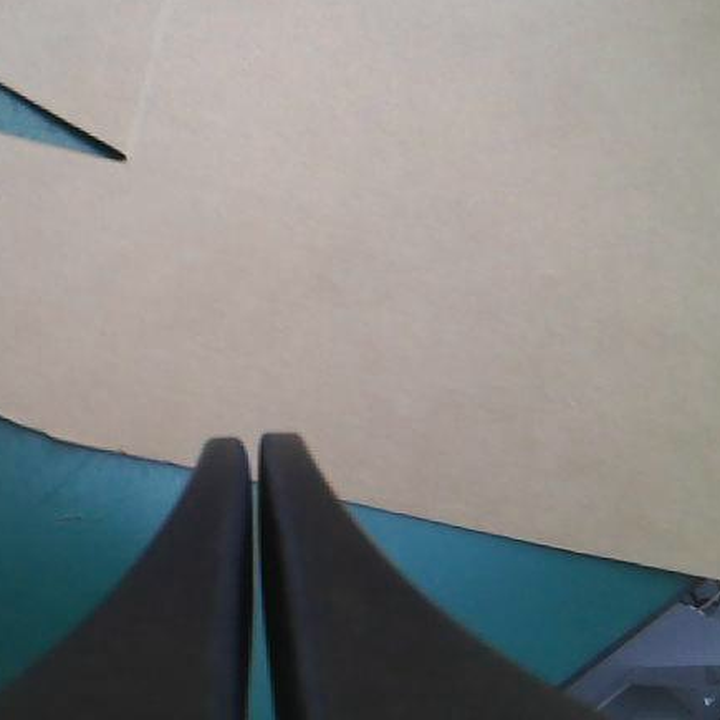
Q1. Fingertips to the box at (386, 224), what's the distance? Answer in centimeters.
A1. 20.4

